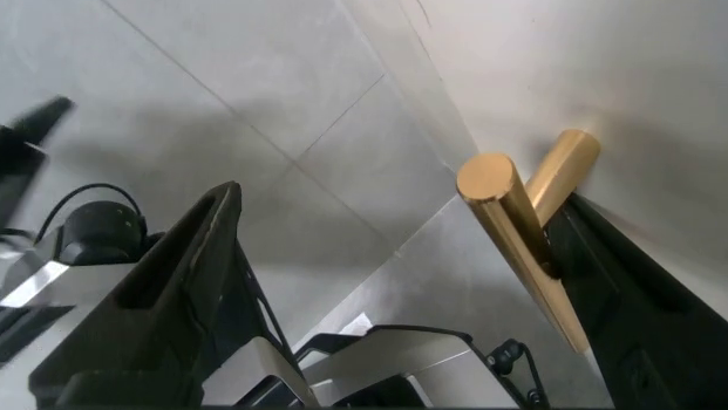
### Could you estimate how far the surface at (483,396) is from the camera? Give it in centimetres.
Roughly 51.5 centimetres.

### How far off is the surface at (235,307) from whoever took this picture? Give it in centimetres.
Roughly 46.9 centimetres.

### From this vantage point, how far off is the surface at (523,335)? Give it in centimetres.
Roughly 69.2 centimetres.

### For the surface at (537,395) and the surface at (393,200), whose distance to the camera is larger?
The surface at (393,200).

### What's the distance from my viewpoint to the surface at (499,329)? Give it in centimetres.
Roughly 71.8 centimetres.

